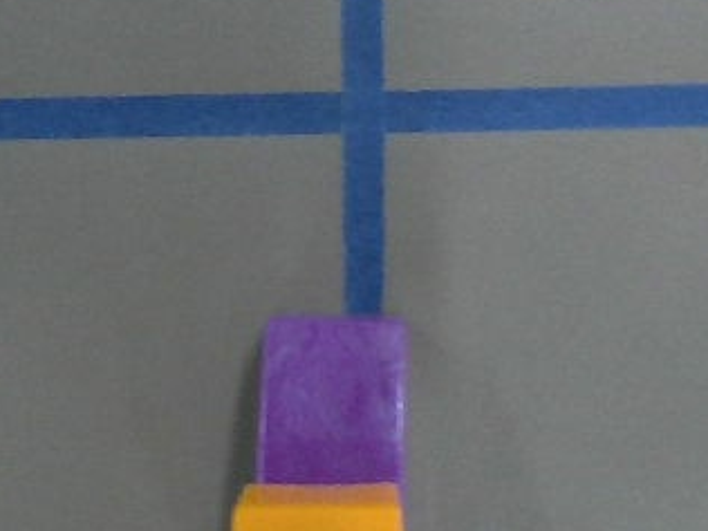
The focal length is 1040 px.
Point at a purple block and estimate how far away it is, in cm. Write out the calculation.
Position in the image: (332, 377)
Opposite edges: (263, 399), (404, 399)
Span in the image = 404 - 263 = 141 px
Real span ≈ 3.1 cm
Distance = focal length * real span / span in the image = 1040 * 3.1 / 141 = 22.9 cm
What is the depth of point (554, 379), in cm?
24.5
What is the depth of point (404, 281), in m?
0.247
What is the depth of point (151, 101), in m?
0.249
